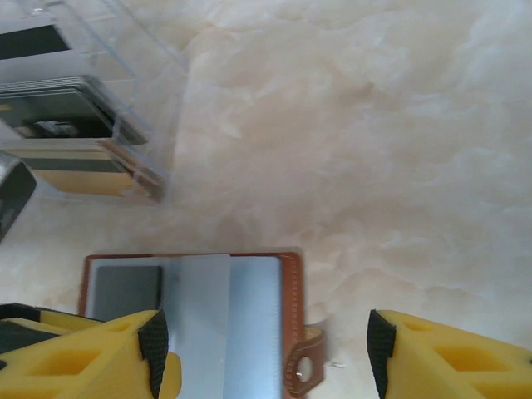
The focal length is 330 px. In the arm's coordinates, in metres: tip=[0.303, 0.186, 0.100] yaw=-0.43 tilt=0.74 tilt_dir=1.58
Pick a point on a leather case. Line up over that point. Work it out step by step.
Leather case: at (303, 342)
Where the gripper would land: (328, 300)
Offset right in the image ≈ -0.011 m
Offset up in the image ≈ -0.021 m
Image right, in the arm's axes = (cos(yaw), sin(yaw)) = (cos(-0.43), sin(-0.43)) = (0.909, -0.417)
Image up, in the arm's axes = (-sin(yaw), cos(yaw)) = (0.417, 0.909)
Move = offset right · image right + offset up · image up = -0.011 · (0.909, -0.417) + (-0.021) · (0.417, 0.909) = (-0.019, -0.015) m
New position = tip + move = (0.303, 0.186) + (-0.019, -0.015) = (0.284, 0.171) m
Length of the move = √((-0.019)² + (-0.015)²) = 0.024 m
Lined up before moving (within 0.02 m)? 0.024 ≥ 0.02, so no
